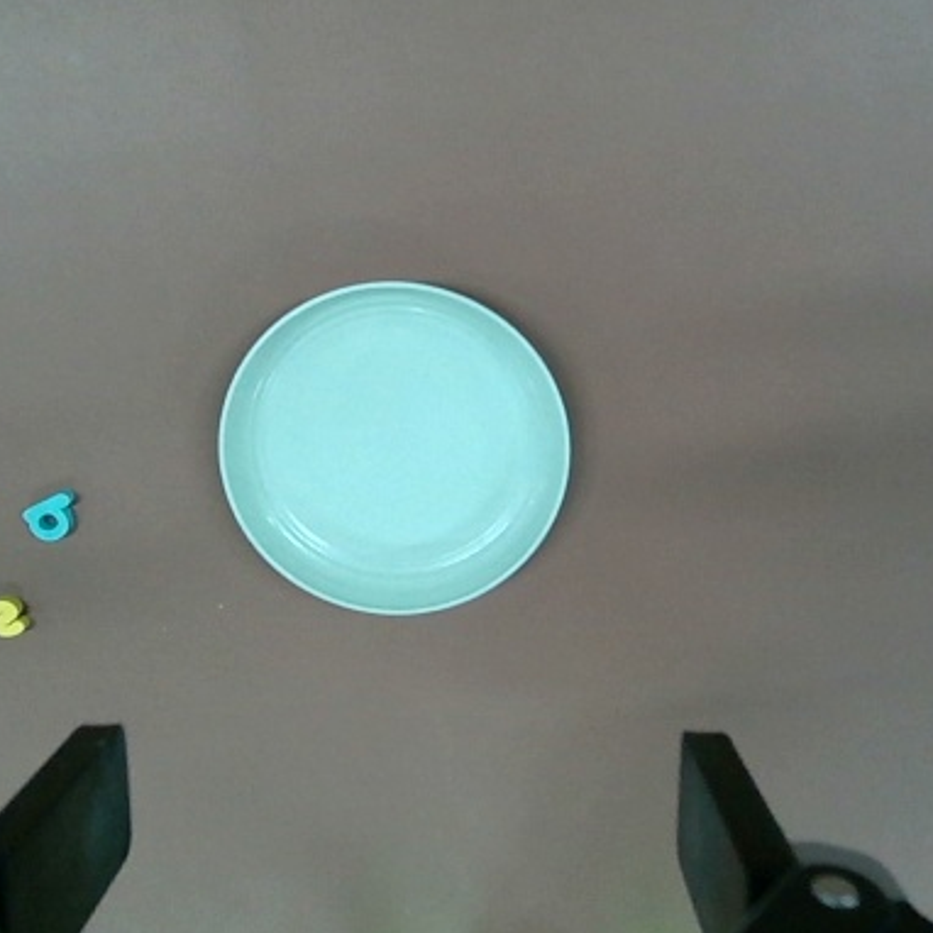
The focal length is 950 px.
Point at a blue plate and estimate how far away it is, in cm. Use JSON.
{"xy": [396, 443], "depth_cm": 55.6}
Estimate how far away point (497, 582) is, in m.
0.56
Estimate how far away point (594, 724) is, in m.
0.61
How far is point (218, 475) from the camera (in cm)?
56.5
